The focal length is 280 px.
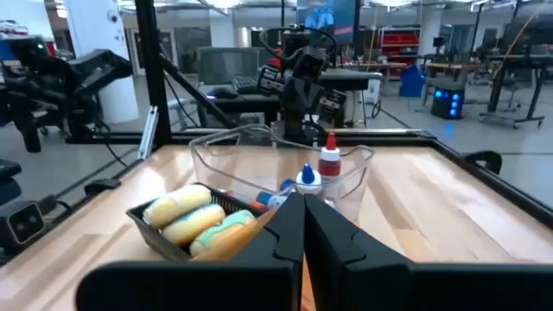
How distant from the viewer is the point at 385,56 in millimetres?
4710

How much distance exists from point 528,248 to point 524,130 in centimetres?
469.4

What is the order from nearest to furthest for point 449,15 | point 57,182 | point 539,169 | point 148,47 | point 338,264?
point 338,264 → point 148,47 → point 57,182 → point 539,169 → point 449,15

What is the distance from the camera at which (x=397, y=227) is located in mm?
414

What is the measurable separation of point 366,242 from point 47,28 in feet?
17.20

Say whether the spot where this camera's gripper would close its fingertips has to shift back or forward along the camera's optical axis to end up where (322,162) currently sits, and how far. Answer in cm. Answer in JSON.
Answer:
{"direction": "forward", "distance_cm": 32.2}

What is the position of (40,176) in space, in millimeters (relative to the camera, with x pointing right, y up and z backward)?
(-2233, -183, -2617)

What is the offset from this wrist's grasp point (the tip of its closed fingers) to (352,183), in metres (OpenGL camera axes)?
(0.087, -0.016, -0.258)

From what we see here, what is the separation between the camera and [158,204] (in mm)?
322

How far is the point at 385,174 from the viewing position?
1.940 feet

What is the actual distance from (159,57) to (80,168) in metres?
2.75

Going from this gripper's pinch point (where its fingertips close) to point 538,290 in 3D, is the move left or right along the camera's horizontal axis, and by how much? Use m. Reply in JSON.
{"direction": "right", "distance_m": 0.022}

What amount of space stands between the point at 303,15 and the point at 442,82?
13.591 ft

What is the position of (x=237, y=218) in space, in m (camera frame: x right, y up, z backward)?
(-0.044, -0.067, -0.311)

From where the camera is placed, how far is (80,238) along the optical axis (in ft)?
1.28

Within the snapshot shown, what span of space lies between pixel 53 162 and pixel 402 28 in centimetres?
515.0

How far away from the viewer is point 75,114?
761 millimetres

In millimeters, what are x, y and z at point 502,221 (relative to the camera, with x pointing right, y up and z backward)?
(343, -98, -424)

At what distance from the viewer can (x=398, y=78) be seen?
5.07m

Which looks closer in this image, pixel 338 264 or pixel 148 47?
pixel 338 264

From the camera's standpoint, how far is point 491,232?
399 mm

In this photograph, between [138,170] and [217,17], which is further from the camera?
[217,17]

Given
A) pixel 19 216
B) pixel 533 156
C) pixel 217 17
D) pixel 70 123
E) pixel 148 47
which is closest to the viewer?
pixel 19 216

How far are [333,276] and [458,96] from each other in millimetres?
5223

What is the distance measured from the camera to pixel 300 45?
1.980 ft

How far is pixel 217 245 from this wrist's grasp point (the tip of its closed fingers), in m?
0.20
